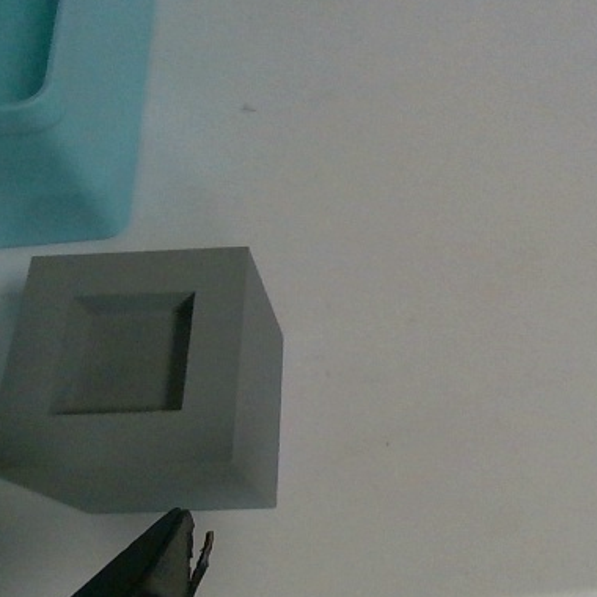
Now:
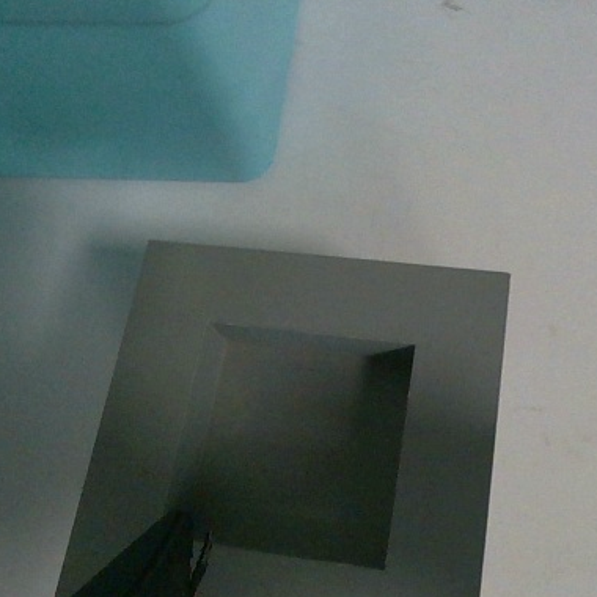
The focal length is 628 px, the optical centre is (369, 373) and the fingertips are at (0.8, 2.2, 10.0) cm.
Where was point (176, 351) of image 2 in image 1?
[52, 315]
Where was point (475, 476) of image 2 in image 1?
[230, 354]
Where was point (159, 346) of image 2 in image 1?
[41, 314]
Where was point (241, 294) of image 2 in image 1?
[91, 279]
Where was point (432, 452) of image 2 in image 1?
[207, 345]
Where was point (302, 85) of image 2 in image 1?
[147, 170]
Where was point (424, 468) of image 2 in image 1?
[203, 354]
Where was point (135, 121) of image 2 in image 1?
[22, 201]
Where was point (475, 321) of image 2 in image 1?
[228, 274]
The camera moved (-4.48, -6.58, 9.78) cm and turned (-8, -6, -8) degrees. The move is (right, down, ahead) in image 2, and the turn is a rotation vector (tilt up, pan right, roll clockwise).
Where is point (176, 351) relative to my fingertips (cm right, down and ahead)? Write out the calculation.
Same point in image 1: (52, 315)
Lens distortion: small
With the camera's turn undone = (52, 315) rotated by (8, 6, 8) degrees = (140, 191)
Disparity in y = 191 - 351 = -160 px
Pixels from centre = 191 - 373 = -182 px
Depth = (focal length × move down - pixels from centre × move ahead) / disparity = (628 × (-6.58) - (-182) × 9.78) / (-160) = (-4132.24 - (-1779.96)) / (-160) = -2352.28 / (-160) = 14.7 cm
Right of the camera = (x - centre x) × depth / focal length = (176 - 369) × 14.7 / 628 = -4.5 cm
Down from the camera = (y - centre y) × depth / focal length = (351 - 373) × 14.7 / 628 = -0.5 cm
Offset = (right, down, depth) - fingertips = (-4.5, -0.5, 14.7) - (0.8, 2.2, 10.0) = (-5.3, -2.7, 4.7) cm
Between the fingers? no
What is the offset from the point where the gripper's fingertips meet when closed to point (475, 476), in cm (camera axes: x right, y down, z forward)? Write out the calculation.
Same point in image 1: (230, 354)
Lens distortion: small
With the camera's turn undone = (230, 354) rotated by (8, 6, 8) degrees = (306, 252)
Disparity in y = 252 - 476 = -224 px
Pixels from centre = 252 - 373 = -121 px
Depth = (focal length × move down - pixels from centre × move ahead) / disparity = (628 × (-6.58) - (-121) × 9.78) / (-224) = (-4132.24 - (-1183.38)) / (-224) = -2948.86 / (-224) = 13.2 cm
Right of the camera = (x - centre x) × depth / focal length = (475 - 369) × 13.2 / 628 = 2.2 cm
Down from the camera = (y - centre y) × depth / focal length = (476 - 373) × 13.2 / 628 = 2.2 cm
Offset = (right, down, depth) - fingertips = (2.2, 2.2, 13.2) - (0.8, 2.2, 10.0) = (1.4, 0.0, 3.2) cm
Between the fingers? no
